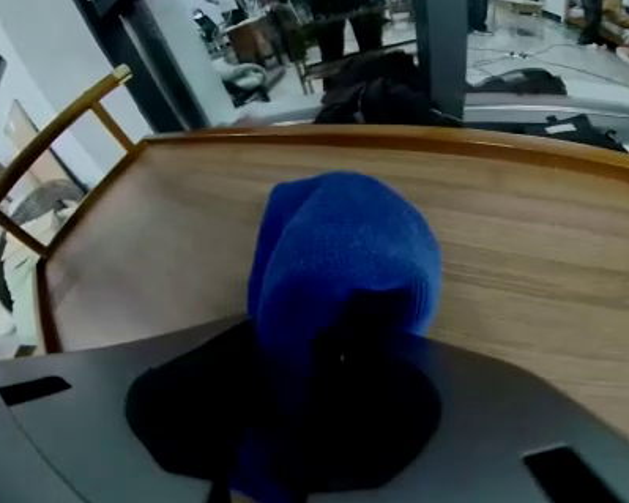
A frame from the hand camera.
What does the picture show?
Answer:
A dark gripper is at a blue fabric item over a wooden table, with a cluttered room in the background.
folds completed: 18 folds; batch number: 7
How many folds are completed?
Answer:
18 folds
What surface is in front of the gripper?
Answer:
It is a light brown wood-grain tabletop with a raised darker wooden edge.
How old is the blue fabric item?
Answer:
Can't tell from a photo.
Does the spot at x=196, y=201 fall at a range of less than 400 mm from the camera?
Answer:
Yes
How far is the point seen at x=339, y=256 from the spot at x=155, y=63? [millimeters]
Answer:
1007
